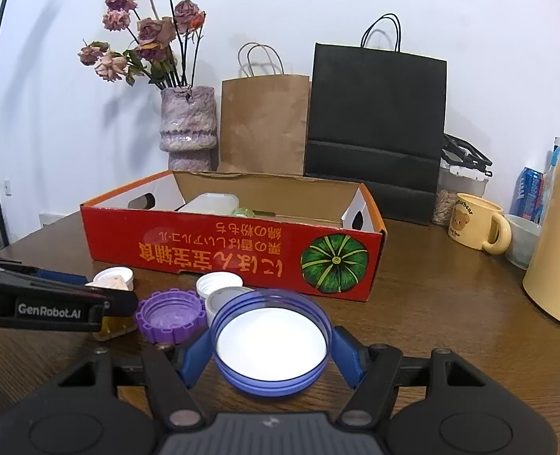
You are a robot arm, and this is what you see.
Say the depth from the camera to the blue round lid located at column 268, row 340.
14.5 centimetres

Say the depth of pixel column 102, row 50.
54.4 centimetres

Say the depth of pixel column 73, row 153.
85.6 centimetres

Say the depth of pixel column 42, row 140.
88.2 centimetres

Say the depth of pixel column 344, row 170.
53.8 centimetres

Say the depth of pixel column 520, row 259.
35.9 centimetres

